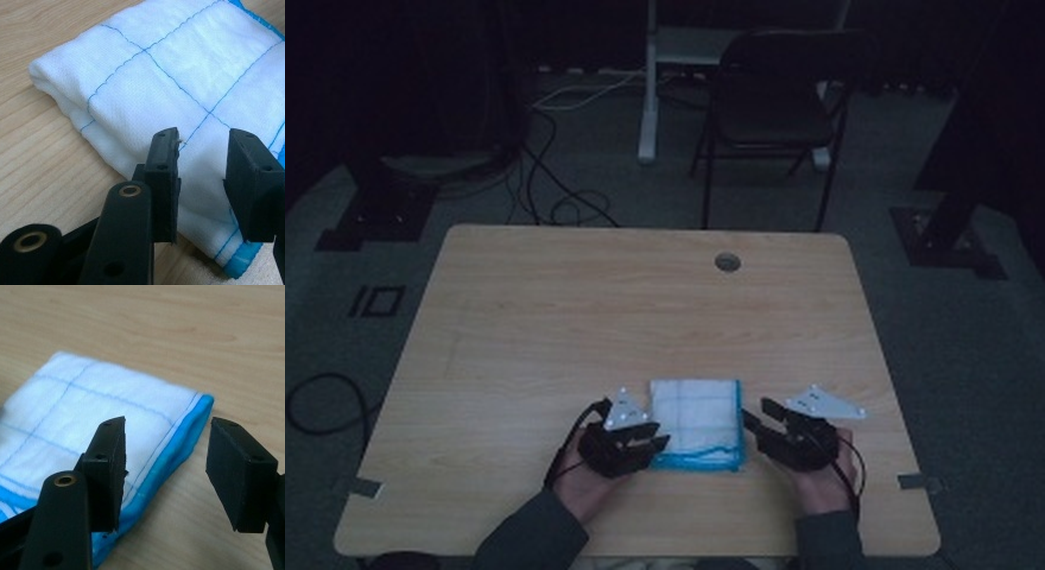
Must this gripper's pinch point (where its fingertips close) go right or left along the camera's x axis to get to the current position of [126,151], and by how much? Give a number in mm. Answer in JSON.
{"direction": "left", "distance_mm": 33}

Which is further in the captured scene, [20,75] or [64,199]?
[20,75]

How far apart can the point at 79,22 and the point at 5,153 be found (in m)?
0.106

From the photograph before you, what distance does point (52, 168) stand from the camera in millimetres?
127

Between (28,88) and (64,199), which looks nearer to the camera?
(64,199)

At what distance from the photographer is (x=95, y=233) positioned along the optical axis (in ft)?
0.190

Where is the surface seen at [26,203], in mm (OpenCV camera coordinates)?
(-49, 26, 119)

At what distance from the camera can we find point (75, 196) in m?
0.120

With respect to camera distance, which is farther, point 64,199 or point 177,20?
point 177,20

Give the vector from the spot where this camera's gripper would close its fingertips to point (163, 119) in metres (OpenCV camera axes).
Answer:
(-0.016, -0.018, 0.007)

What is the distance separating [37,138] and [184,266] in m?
0.092

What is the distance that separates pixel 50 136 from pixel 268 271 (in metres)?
0.120

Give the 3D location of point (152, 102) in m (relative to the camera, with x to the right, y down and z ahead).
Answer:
(0.005, -0.019, 0.121)

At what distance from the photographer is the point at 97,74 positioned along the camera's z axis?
125 millimetres

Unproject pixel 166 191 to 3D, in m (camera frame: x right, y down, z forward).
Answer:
(0.007, 0.014, 0.074)

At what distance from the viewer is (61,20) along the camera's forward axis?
18.5 cm

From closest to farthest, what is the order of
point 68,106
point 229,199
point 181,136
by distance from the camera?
point 229,199 → point 181,136 → point 68,106

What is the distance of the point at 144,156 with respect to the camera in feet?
0.375

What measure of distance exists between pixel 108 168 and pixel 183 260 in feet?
0.178

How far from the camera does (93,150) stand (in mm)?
133

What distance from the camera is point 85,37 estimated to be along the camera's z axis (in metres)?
0.138

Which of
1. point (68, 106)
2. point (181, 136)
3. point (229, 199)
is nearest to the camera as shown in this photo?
point (229, 199)

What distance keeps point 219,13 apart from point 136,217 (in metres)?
0.150

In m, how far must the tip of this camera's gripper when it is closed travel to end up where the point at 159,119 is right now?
0.026

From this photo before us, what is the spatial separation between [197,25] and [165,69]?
4.5 cm

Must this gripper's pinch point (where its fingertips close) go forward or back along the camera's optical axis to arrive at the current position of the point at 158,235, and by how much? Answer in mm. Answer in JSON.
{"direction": "back", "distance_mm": 32}

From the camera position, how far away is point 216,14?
160 millimetres
